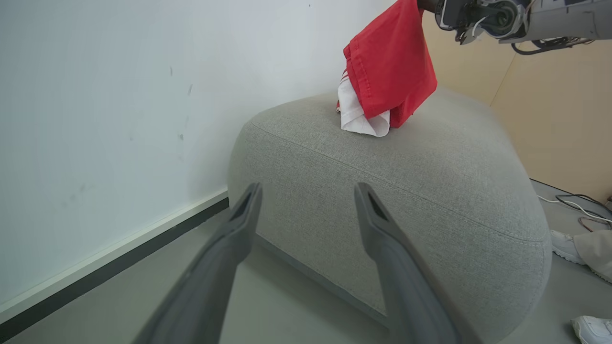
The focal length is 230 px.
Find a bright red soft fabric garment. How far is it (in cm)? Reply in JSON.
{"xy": [392, 62], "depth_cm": 33.9}
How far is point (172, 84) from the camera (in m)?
0.411
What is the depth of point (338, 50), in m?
0.843
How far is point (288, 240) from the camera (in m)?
0.431
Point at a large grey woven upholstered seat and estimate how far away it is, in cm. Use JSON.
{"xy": [407, 182], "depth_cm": 32.9}
